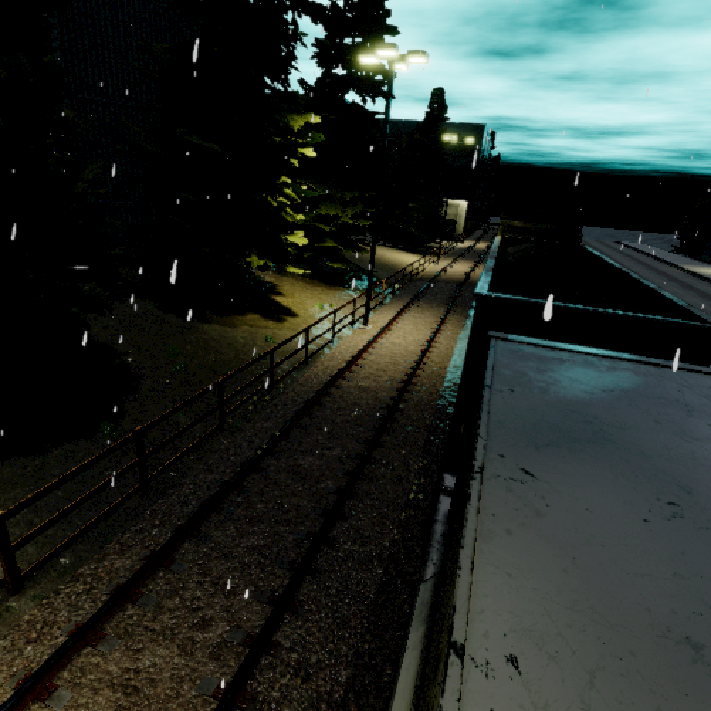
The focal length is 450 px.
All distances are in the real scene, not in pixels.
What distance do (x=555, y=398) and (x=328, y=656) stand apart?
447 cm

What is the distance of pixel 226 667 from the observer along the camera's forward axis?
5.26m

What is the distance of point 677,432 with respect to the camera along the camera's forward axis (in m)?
3.27

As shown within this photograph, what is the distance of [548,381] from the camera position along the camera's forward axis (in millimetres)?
4020

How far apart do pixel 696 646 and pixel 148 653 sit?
5.98m

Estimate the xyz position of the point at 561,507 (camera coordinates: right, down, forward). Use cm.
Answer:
(105, 79, 229)

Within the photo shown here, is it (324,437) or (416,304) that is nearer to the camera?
(324,437)

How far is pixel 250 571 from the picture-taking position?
6713mm

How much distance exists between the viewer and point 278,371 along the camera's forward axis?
14186 mm

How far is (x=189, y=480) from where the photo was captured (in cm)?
883

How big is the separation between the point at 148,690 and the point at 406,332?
1625 cm

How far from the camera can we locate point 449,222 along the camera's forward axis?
64317 millimetres

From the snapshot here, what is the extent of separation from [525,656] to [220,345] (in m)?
13.8

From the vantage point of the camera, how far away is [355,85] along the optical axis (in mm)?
23944

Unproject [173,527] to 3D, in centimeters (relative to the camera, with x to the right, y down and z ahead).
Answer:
(-308, 291, 741)

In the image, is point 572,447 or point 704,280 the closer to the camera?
point 572,447

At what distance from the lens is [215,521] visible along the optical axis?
7.65m

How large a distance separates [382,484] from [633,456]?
22.0ft

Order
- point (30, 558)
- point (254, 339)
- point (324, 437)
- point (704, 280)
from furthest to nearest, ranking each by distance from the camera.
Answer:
point (704, 280)
point (254, 339)
point (324, 437)
point (30, 558)

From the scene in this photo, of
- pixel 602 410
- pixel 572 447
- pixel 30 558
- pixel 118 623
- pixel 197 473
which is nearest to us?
pixel 572 447

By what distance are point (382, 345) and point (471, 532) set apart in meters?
15.8

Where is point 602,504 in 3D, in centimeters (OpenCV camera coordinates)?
(129, 79, 235)

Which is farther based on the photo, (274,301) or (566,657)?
(274,301)
